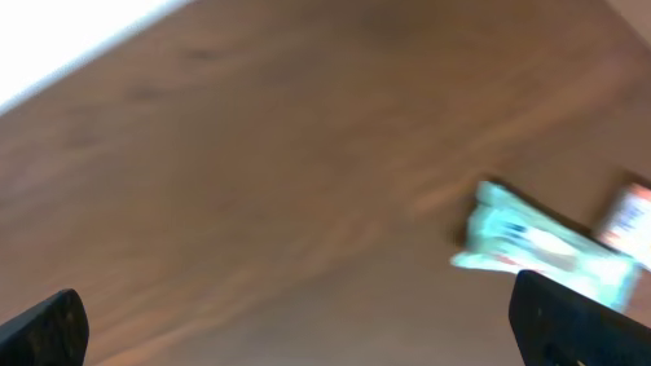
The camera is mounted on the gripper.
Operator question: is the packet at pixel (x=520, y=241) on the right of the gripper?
yep
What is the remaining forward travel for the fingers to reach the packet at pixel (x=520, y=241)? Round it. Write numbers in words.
twenty-four centimetres
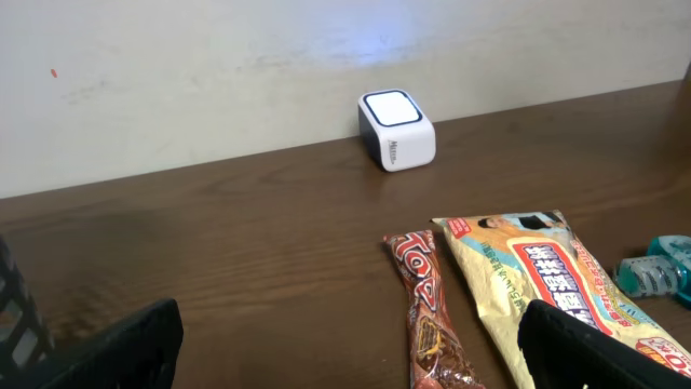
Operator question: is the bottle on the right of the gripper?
yep
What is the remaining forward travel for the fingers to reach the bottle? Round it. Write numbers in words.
sixteen centimetres
